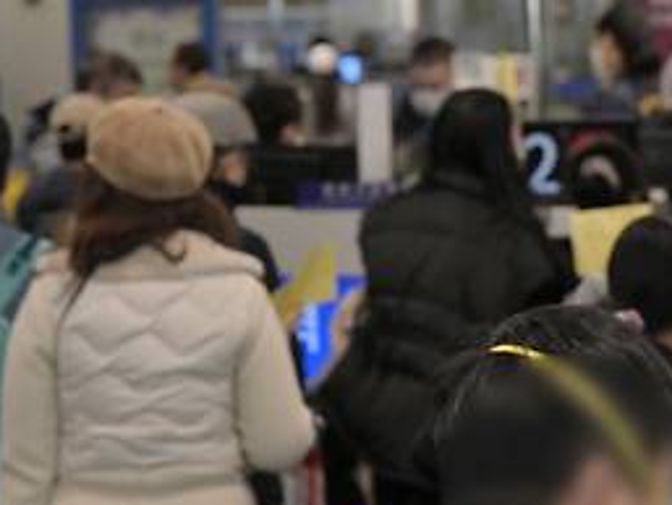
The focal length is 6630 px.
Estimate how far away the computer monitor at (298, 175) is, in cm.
2109.4
